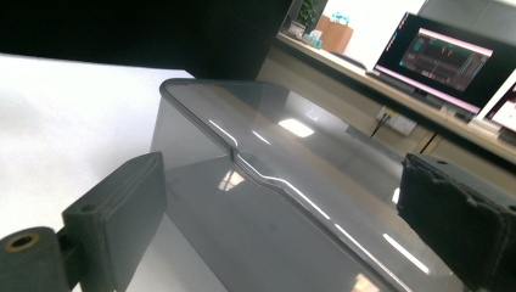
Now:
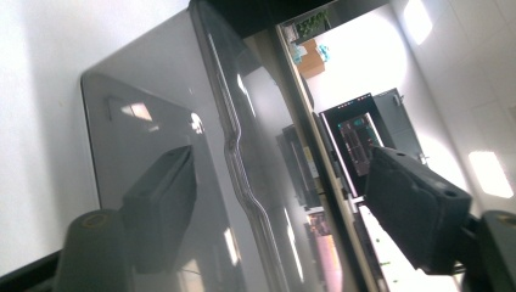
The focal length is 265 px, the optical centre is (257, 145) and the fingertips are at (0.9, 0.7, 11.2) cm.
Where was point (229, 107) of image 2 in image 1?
[219, 133]
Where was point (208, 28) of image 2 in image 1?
[183, 100]
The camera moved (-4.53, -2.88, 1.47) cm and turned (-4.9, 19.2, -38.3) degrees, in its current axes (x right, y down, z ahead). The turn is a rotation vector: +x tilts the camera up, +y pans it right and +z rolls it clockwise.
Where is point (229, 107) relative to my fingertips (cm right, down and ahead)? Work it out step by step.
In image 1: (219, 133)
Lens distortion: small
Corrected for the turn = (219, 133) rotated by (4.9, -19.2, 38.3) degrees = (152, 55)
Disparity in x = 152 - 229 = -77 px
Pixels from centre = 152 - 257 = -105 px
Depth = (focal length * move right - pixels from centre * move ahead) / disparity = (265 * (-4.53) - (-105) * 1.47) / (-77) = (-1200.45 - (-154.35)) / (-77) = -1046.1 / (-77) = 13.6 cm
Right of the camera = (x - centre x) * depth / focal length = (229 - 257) * 13.6 / 265 = -1.4 cm
Down from the camera = (y - centre y) * depth / focal length = (107 - 145) * 13.6 / 265 = -2.0 cm
From the fingertips = (right, down, depth) - fingertips = (-1.4, -2.0, 13.6) - (0.9, 0.7, 11.2) = (-2.3, -2.7, 2.4) cm
If I closed now, would that point be between the fingertips? no
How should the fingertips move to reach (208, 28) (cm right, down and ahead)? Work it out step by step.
In image 1: (183, 100)
Lens distortion: small
Corrected for the turn = (183, 100) rotated by (4.9, -19.2, 38.3) degrees = (140, -5)
Disparity in x = 140 - 208 = -68 px
Pixels from centre = 140 - 257 = -117 px
Depth = (focal length * move right - pixels from centre * move ahead) / disparity = (265 * (-4.53) - (-117) * 1.47) / (-68) = (-1200.45 - (-171.99)) / (-68) = -1028.46 / (-68) = 15.1 cm
Right of the camera = (x - centre x) * depth / focal length = (208 - 257) * 15.1 / 265 = -2.8 cm
Down from the camera = (y - centre y) * depth / focal length = (28 - 145) * 15.1 / 265 = -6.7 cm
From the fingertips = (right, down, depth) - fingertips = (-2.8, -6.7, 15.1) - (0.9, 0.7, 11.2) = (-3.7, -7.4, 3.9) cm
If I closed now, would that point be between the fingertips? no
